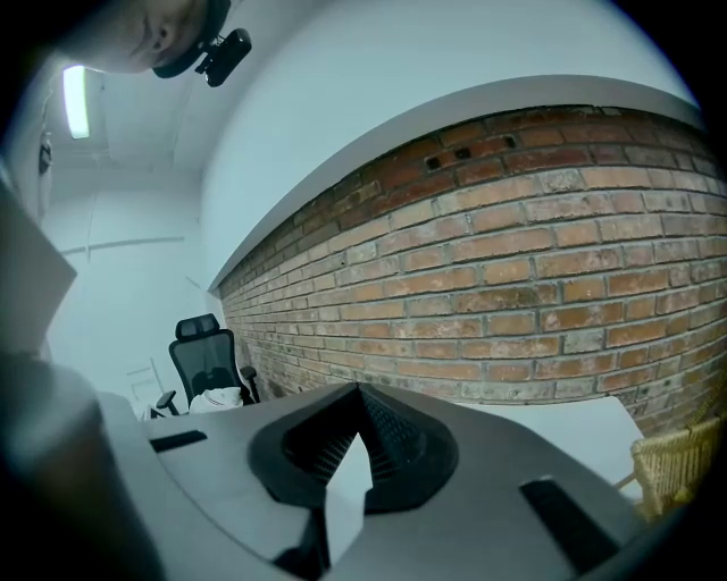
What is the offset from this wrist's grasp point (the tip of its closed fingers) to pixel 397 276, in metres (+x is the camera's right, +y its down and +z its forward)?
(0.103, -0.111, 0.349)

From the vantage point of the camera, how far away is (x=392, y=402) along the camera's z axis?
8.1cm

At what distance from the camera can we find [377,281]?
1.606 feet

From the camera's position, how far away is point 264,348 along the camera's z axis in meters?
1.068

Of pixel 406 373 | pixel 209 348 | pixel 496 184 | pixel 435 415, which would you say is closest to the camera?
pixel 435 415

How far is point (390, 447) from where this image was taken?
0.071 meters

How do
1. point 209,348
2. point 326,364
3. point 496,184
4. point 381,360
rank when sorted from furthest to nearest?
point 209,348
point 326,364
point 381,360
point 496,184

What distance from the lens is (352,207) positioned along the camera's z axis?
0.496 metres

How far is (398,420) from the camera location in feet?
0.223

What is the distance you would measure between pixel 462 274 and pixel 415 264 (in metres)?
0.117

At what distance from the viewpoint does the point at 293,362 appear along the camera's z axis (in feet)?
2.780

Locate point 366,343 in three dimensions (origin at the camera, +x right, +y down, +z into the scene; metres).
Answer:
(0.016, 0.147, 0.544)

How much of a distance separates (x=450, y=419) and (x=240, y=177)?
3.699 ft

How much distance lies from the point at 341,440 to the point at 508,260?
1.379ft

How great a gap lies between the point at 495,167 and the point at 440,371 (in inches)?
20.29

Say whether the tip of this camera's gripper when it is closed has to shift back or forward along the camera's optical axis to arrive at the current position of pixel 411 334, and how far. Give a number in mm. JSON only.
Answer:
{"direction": "forward", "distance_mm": 344}

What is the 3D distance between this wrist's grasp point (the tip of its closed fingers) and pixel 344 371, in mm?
569

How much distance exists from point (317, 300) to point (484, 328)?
54.9cm

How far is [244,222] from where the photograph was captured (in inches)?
26.03

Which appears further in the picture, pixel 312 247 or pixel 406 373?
pixel 312 247

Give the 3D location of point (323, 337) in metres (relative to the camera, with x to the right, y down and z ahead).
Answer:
(-0.151, 0.158, 0.666)

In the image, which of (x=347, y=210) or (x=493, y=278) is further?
(x=347, y=210)

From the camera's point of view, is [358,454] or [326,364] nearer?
[358,454]

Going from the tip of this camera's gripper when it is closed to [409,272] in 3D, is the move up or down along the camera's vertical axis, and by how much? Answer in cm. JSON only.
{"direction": "up", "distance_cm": 11.7}

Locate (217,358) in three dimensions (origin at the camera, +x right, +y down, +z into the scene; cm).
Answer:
(-110.3, 46.3, 105.9)

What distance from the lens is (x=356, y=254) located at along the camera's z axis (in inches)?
20.40

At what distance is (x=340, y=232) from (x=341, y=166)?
0.201m
